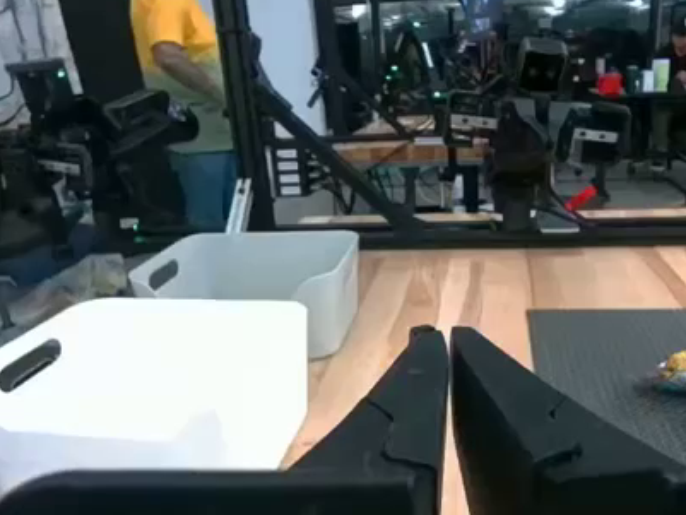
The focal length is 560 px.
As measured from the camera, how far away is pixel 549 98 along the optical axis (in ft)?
1.829

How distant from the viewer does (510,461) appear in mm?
64

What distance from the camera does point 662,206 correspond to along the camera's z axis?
148.58 inches

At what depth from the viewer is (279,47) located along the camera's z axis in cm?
274.6

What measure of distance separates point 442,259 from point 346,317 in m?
0.238

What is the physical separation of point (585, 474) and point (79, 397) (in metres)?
0.450

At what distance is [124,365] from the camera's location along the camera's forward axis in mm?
455

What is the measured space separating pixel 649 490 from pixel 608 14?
16.566 feet

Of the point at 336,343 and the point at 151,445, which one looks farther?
the point at 336,343

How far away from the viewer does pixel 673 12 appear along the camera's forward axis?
4068 mm

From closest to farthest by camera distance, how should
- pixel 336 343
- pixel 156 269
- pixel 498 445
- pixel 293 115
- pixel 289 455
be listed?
1. pixel 498 445
2. pixel 289 455
3. pixel 336 343
4. pixel 156 269
5. pixel 293 115

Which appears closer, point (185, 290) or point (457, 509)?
point (457, 509)

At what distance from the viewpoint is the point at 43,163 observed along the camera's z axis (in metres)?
0.711

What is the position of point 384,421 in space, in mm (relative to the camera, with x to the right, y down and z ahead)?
(5, 20, 68)

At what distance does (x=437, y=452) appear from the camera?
0.061 m

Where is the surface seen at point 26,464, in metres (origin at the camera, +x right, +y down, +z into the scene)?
(-0.191, 0.126, 0.357)

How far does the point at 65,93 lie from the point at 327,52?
180.2cm

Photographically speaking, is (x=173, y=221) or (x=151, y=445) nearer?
(x=151, y=445)

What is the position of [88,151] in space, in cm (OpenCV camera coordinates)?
(-31.8, -13.3, 73.9)

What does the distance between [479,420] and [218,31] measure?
75.4 cm

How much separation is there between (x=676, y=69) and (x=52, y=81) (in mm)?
4672

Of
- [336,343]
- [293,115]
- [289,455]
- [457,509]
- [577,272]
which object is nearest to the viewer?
[457,509]

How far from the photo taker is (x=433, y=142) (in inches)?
67.38
